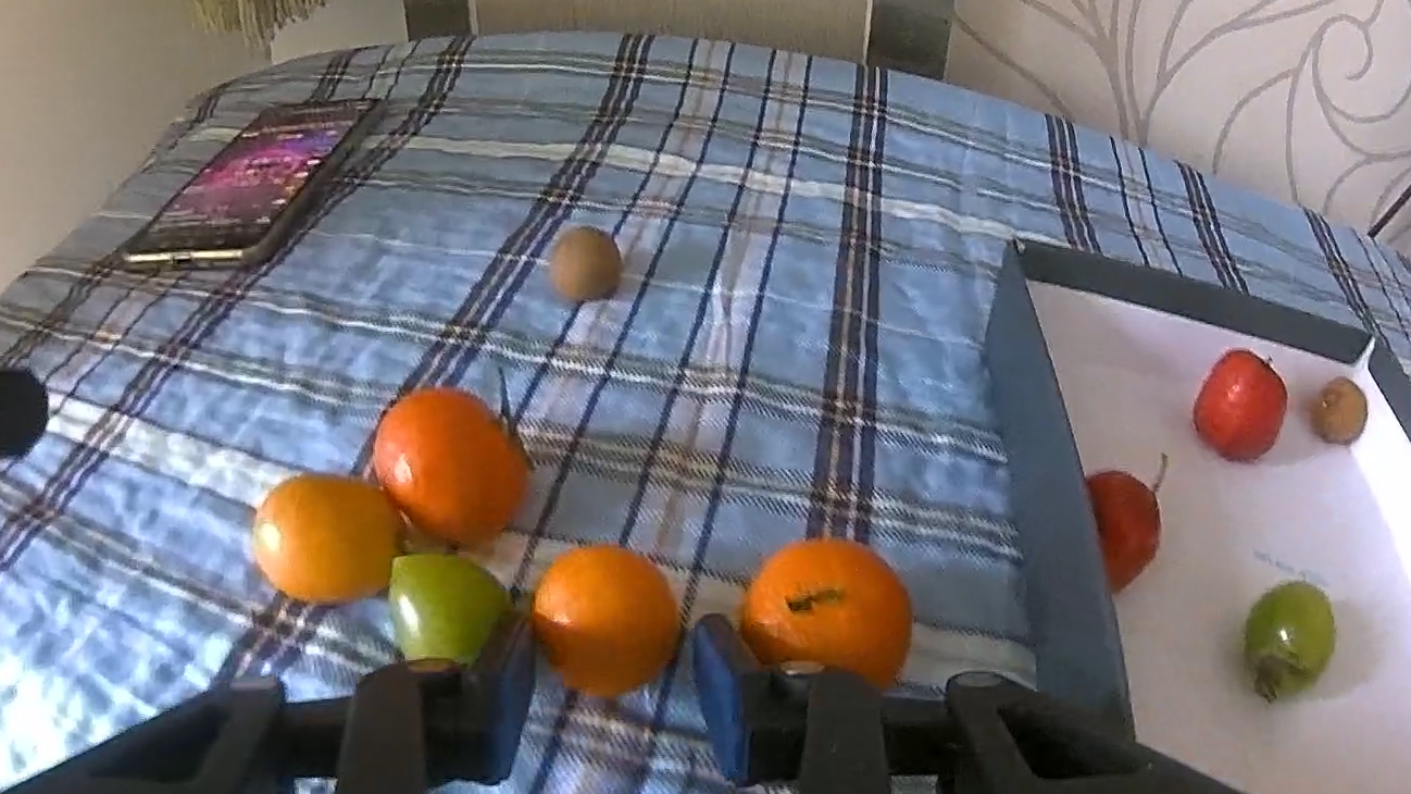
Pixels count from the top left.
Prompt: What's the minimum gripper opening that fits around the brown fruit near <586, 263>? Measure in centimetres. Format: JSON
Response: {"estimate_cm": 2.6}

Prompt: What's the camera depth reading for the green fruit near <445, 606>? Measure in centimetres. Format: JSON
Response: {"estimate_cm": 15.8}

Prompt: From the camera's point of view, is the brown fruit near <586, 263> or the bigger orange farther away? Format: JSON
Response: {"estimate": "brown fruit"}

